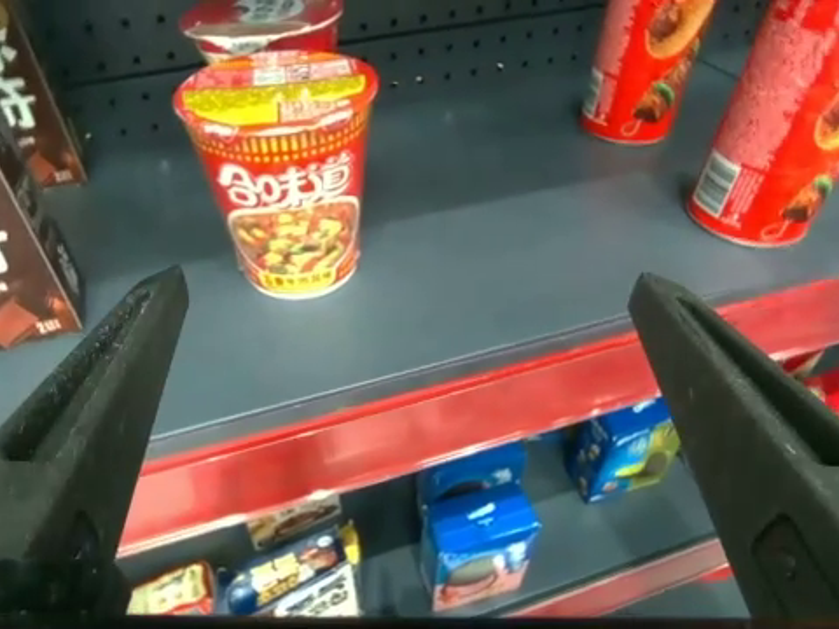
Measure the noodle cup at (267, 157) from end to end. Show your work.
True span ≈ 12.1 cm
Edges: (253, 286), (280, 53)
Span in pixels = √((280 - 253)² + (286 - 53)²) = 235 px
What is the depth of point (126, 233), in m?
0.369
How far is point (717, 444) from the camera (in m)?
0.095
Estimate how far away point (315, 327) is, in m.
0.304
